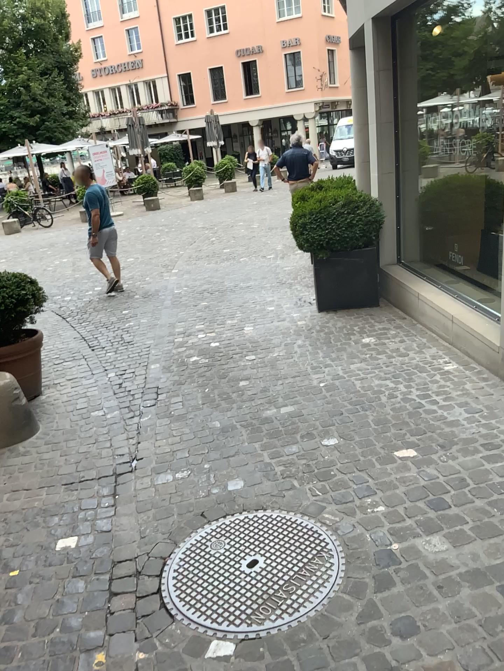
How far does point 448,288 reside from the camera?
461 centimetres

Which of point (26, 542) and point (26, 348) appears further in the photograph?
point (26, 348)

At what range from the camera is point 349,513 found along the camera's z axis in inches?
97.1

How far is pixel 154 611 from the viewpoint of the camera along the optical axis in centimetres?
208

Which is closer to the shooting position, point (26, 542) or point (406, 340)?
point (26, 542)

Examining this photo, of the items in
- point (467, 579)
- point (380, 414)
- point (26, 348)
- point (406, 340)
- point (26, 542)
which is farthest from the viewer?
point (406, 340)

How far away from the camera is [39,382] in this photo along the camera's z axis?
4516 millimetres

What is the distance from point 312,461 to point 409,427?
607mm

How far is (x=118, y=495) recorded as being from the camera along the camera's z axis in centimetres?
288

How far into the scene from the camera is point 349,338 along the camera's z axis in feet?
15.4

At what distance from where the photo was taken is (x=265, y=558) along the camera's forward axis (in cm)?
227

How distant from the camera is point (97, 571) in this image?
2322 millimetres

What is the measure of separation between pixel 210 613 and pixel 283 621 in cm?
28

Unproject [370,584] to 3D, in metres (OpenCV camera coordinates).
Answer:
(0.44, 0.94, 2.05)

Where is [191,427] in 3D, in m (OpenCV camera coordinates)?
(-0.38, 0.63, 3.54)

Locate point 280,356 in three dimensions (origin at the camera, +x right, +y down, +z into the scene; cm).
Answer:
(24, 23, 450)

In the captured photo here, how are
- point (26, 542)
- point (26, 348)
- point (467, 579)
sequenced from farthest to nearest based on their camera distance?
point (26, 348) → point (26, 542) → point (467, 579)

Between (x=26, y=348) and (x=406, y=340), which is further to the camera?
(x=406, y=340)

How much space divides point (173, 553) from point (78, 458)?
3.83ft

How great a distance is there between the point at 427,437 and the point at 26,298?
2.88 meters

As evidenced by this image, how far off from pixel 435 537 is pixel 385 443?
80 centimetres

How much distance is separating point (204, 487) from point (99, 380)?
2029 millimetres

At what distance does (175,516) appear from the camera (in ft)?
8.63
